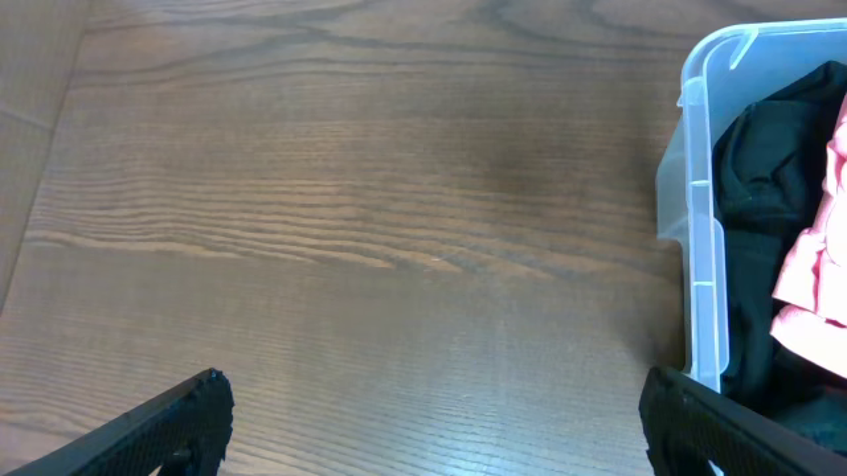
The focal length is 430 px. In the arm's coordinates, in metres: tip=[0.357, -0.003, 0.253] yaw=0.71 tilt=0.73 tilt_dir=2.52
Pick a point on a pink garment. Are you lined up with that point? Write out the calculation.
Pink garment: at (810, 321)
Where the gripper would land if lowered vertically: (494, 360)
Offset right in the picture ~ 0.174 m
Offset up in the picture ~ 0.023 m
Picture right, in the arm's axes = (cos(yaw), sin(yaw)) = (cos(0.71), sin(0.71)) = (0.758, 0.652)
Picture up, in the arm's axes = (-sin(yaw), cos(yaw)) = (-0.652, 0.758)
Move = offset right * picture right + offset up * picture up = 0.174 * (0.758, 0.652) + 0.023 * (-0.652, 0.758) = (0.117, 0.131) m
Target = tip + move = (0.357, -0.003) + (0.117, 0.131) = (0.474, 0.128) m
Length of the move = sqrt(0.117**2 + 0.131**2) = 0.176 m
Lined up (within 0.02 m)? 0.176 >= 0.02, so no
